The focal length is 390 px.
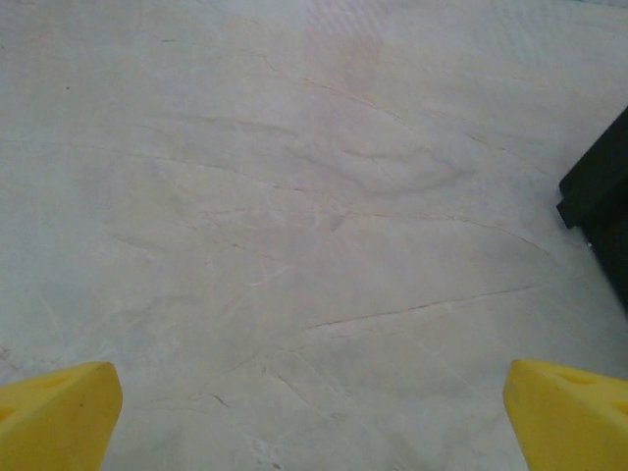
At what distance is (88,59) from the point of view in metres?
0.234

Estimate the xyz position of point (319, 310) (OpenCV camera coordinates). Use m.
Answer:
(0.004, 0.029, 0.152)

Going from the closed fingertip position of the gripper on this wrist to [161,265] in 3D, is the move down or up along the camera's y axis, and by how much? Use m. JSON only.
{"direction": "up", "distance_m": 0.023}

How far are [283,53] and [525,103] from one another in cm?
16.0

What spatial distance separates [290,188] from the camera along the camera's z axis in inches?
7.35

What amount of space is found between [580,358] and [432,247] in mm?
70

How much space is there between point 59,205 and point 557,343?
0.218 metres

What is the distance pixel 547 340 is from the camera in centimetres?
15.1

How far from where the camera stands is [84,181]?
17.9 centimetres

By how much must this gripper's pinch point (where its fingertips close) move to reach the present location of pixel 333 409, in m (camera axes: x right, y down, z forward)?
(0.008, 0.024, 0.038)

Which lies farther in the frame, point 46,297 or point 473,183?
point 473,183

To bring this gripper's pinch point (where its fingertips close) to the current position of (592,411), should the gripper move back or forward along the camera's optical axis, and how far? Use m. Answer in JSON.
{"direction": "back", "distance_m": 0.026}

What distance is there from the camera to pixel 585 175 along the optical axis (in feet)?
0.583

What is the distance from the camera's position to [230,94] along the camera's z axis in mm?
225

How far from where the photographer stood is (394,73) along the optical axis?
25.1 cm

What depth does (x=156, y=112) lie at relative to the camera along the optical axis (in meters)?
0.211

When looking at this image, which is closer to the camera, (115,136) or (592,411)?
(592,411)

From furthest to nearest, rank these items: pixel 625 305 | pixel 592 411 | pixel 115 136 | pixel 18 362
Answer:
pixel 115 136 → pixel 625 305 → pixel 18 362 → pixel 592 411

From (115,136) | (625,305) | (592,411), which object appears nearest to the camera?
(592,411)

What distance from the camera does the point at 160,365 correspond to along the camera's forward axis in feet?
0.442

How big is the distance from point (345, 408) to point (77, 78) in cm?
23.0

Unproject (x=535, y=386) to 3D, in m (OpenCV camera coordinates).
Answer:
(0.049, 0.032, 0.082)

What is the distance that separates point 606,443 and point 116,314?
0.146 m

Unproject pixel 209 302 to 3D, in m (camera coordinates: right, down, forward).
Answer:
(-0.038, 0.026, 0.150)

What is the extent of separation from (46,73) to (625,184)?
301mm

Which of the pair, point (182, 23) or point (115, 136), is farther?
point (182, 23)

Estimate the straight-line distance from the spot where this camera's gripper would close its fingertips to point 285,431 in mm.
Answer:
45
